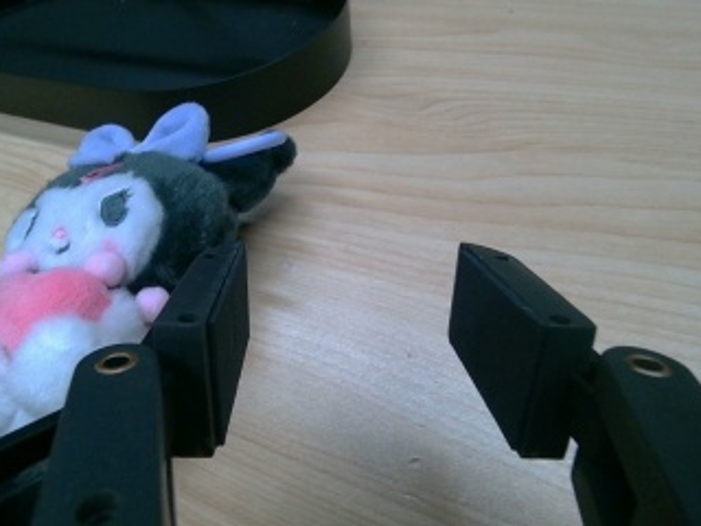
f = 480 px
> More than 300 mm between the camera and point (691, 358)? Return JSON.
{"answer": false}
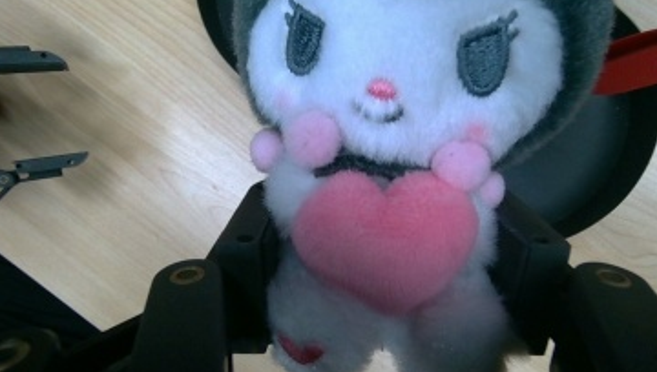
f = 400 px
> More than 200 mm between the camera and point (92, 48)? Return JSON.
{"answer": true}
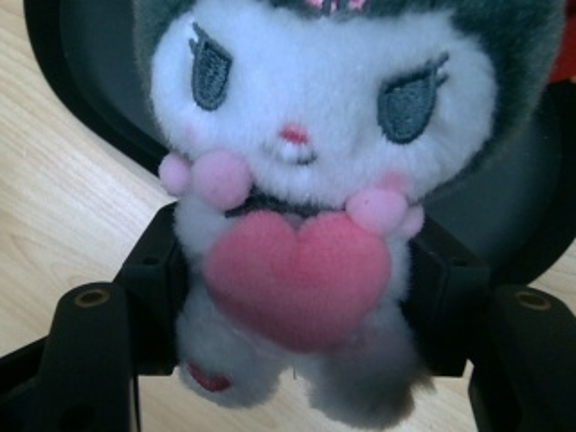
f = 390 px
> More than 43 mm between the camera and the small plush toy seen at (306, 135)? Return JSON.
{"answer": true}
